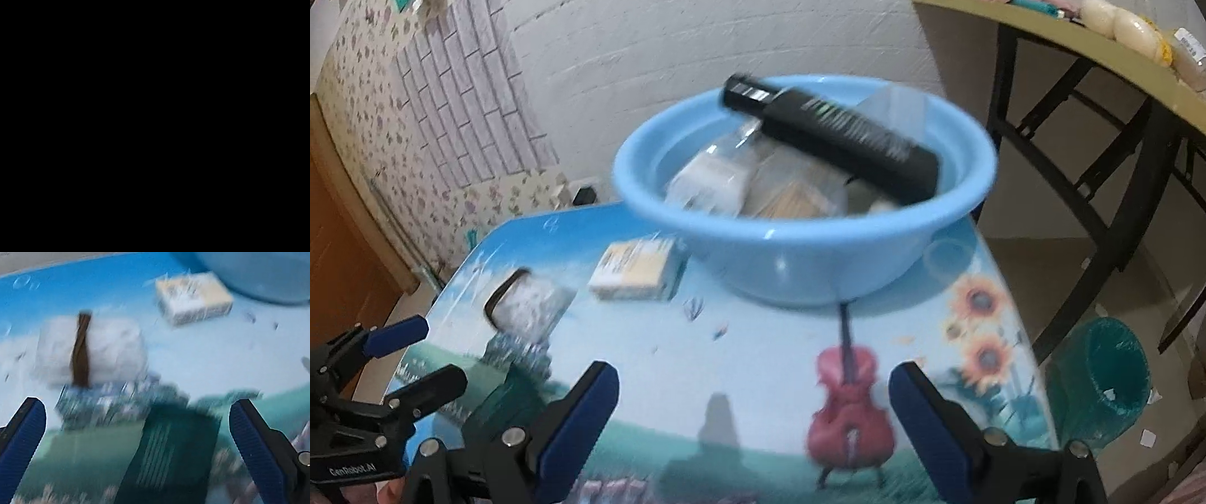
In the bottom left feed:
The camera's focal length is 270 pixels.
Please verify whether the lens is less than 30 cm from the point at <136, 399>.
yes

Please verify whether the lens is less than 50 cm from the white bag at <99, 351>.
yes

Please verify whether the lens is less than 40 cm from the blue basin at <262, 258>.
yes

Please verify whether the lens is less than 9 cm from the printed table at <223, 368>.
no

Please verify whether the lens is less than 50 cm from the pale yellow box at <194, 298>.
yes

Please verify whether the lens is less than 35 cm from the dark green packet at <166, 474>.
yes

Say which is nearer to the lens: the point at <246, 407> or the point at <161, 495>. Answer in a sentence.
Depth-wise, of the point at <246, 407> and the point at <161, 495>, the nearer is the point at <246, 407>.

